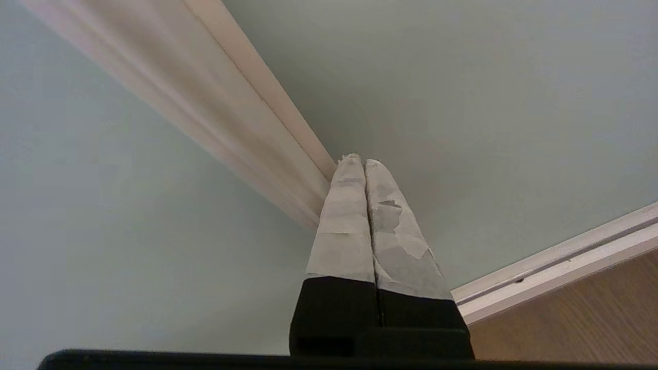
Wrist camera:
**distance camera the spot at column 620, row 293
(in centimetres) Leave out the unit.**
58.2

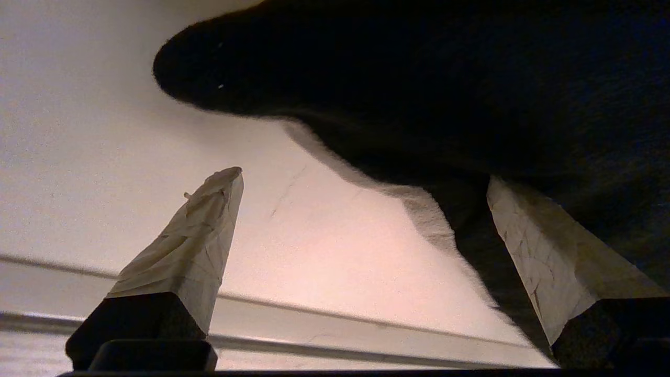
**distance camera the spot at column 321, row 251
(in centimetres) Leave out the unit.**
20.0

